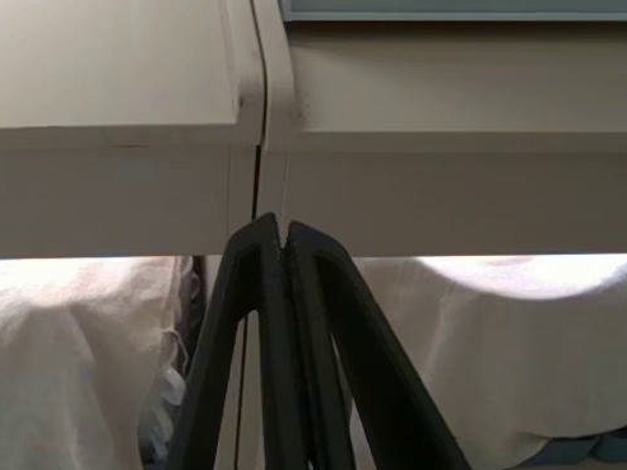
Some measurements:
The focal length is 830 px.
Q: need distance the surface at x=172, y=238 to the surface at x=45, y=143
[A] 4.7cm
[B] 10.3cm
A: [B] 10.3cm
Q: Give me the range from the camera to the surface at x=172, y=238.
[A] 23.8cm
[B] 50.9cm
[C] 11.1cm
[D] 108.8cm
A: [B] 50.9cm
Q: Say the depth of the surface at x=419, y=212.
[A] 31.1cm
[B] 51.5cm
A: [B] 51.5cm
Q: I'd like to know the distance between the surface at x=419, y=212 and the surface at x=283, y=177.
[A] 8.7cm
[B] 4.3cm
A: [A] 8.7cm
